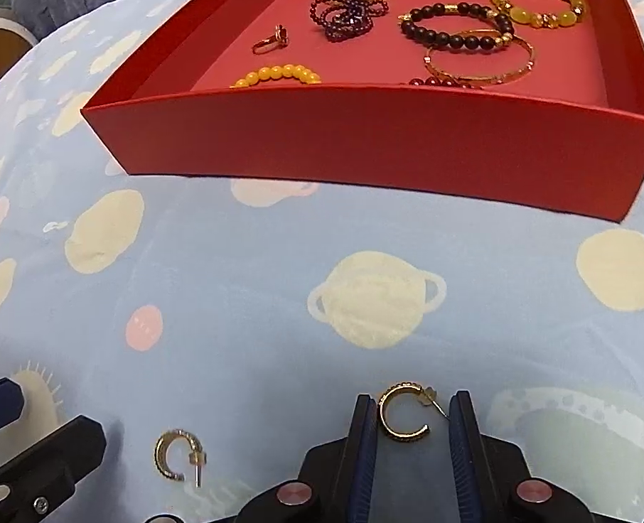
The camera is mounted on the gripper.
1. Can you estimate how far the spot at x=229, y=22 is from the spot at x=411, y=437? Give it in metres. Tell me briefly.
approx 0.279 metres
2. From the camera's point of view, is the spot at x=229, y=22 or the spot at x=571, y=126 farther away? Tell me briefly.
the spot at x=229, y=22
3. What's the front-to-back distance from the spot at x=411, y=437 to the spot at x=500, y=205, relative to the camera? Give it in metres. Tell me briefly.
About 0.035 metres.
4. What's the distance from my viewpoint to the spot at x=358, y=312? Give it in metres. Tell me briefly.
About 0.143 metres.
5. Can you tell how far the spot at x=483, y=413 is from the camera? Give it in metres. Tell me briefly.
It's 0.115 metres away.
6. Please verify whether the lens is less than 0.2 metres from the spot at x=52, y=443. (Y/N)
Y
7. The spot at x=358, y=312 to the spot at x=483, y=413, how far? Give it in metres. Tell me briefly.
roughly 0.052 metres
8. how far the spot at x=571, y=126 from the spot at x=52, y=443
Give it in metres. Tell me briefly.
It comes to 0.184 metres.
